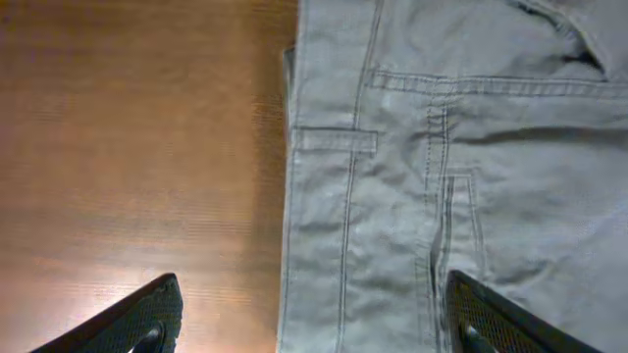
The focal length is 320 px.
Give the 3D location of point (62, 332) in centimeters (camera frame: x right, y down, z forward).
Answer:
(-17.8, 10.9, 22.1)

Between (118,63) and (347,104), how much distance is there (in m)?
0.14

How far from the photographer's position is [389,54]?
18.3cm

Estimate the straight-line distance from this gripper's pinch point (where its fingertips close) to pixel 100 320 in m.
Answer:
0.05

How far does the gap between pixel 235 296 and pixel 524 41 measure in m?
0.24

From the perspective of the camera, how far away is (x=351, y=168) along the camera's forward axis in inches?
7.72

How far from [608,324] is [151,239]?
0.32m

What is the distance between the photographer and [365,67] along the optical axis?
0.18m

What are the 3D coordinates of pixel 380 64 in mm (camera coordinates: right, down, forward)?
(37, -66, 184)

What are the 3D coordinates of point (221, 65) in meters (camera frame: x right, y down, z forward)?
(-0.058, -0.069, 0.195)

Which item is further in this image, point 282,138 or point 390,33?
point 282,138

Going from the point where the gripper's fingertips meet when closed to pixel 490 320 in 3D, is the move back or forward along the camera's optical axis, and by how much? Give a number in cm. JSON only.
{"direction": "back", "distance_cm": 2.3}

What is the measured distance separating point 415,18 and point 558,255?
0.18 metres

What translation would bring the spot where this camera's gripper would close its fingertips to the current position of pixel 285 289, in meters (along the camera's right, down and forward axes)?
(-0.018, 0.037, 0.104)

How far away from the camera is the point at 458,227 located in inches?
7.95

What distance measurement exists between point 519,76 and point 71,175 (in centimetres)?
28.4

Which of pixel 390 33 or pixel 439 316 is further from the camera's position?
pixel 439 316

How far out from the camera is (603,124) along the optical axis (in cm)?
18.9

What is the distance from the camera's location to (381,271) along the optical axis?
0.20 m

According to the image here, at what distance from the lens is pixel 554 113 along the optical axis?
0.618 feet

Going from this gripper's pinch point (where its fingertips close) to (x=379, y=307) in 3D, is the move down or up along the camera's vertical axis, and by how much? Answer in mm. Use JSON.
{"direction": "down", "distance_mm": 52}

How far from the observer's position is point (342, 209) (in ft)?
0.65

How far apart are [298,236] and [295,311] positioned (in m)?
0.05

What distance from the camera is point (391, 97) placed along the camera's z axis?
7.43 inches
